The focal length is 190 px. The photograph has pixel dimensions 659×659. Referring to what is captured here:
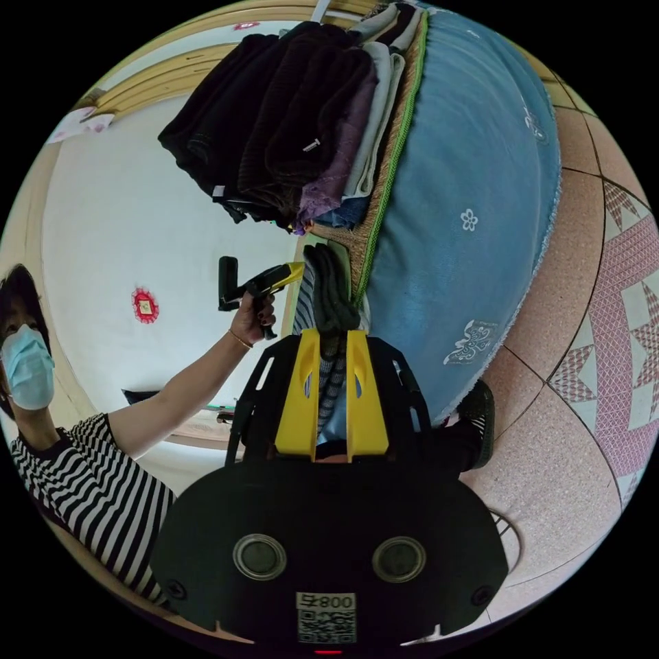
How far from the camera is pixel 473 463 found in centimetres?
63.1

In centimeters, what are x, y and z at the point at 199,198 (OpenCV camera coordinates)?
(-110.8, -112.7, 112.7)

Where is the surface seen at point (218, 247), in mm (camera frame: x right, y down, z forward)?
(-1009, -771, 1424)

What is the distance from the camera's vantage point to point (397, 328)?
36.2 centimetres

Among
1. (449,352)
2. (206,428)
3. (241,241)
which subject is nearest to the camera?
(449,352)

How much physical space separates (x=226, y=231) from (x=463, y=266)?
175.4 centimetres

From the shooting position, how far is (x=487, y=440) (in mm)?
682

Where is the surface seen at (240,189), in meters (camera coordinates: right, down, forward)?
(-0.163, -0.256, 0.259)

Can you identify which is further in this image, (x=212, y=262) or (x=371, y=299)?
(x=212, y=262)

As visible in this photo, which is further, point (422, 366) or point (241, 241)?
point (241, 241)

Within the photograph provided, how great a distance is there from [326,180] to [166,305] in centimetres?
209.8

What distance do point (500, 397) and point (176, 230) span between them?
8.372 ft

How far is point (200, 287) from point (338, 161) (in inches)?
72.34

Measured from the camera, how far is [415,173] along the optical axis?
23.4cm

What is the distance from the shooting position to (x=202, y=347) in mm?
1883

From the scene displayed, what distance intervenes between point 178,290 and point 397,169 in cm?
203.4

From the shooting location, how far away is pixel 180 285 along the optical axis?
1478 millimetres

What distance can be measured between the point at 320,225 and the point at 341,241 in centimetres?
37.0

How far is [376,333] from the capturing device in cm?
37.8

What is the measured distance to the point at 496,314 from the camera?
1.237ft

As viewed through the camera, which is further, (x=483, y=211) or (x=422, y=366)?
(x=422, y=366)

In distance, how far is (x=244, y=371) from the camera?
85.46 inches

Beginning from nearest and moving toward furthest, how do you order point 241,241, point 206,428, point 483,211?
point 483,211
point 241,241
point 206,428
